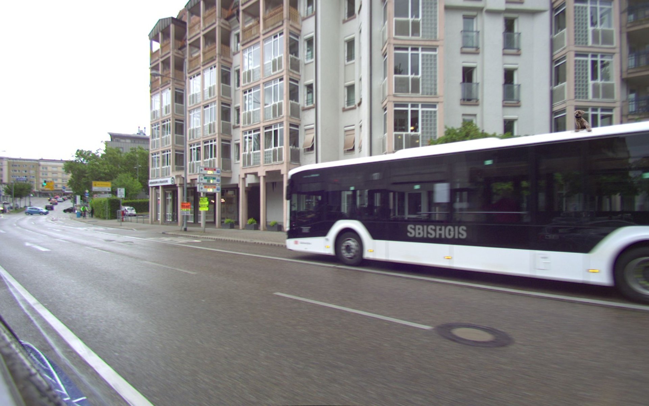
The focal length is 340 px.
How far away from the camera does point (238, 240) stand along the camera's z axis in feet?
60.7

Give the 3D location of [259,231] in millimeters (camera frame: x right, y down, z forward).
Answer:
(-4042, 1960, 22658)

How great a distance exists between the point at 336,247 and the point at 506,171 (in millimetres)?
4626

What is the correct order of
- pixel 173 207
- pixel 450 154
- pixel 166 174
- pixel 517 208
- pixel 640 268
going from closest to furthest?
pixel 640 268 < pixel 450 154 < pixel 517 208 < pixel 166 174 < pixel 173 207

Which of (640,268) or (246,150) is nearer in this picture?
(640,268)

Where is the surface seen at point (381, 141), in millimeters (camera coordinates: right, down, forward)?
(3292, -3102, 17775)

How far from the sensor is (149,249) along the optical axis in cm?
1463

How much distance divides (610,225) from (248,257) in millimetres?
9413

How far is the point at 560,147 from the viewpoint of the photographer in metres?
6.08

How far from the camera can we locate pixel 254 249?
571 inches

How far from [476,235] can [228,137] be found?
22.4 metres

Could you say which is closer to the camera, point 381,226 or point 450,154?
point 450,154

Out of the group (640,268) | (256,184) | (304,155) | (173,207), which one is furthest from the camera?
(173,207)

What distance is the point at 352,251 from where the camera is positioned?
916 cm

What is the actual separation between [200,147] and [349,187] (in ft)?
66.5

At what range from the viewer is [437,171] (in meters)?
7.69

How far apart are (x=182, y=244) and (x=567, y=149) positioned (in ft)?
52.2

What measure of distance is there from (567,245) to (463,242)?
69.9 inches

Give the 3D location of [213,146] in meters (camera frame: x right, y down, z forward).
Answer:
(-8.19, -4.15, 25.93)

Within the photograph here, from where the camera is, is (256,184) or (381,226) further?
(256,184)

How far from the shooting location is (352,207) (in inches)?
397

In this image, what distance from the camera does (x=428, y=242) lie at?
770 cm

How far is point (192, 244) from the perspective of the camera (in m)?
16.4
